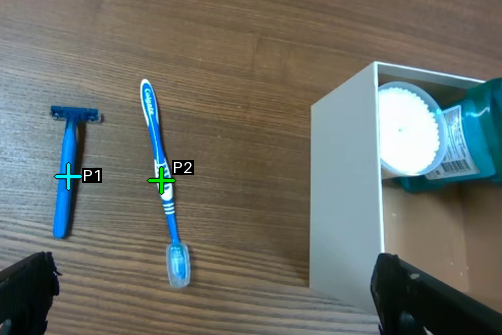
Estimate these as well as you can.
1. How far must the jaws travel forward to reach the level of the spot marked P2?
0.179 m
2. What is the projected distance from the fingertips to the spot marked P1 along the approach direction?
0.166 m
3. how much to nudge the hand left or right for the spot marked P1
Left 0.121 m
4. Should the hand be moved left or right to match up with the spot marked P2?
Left
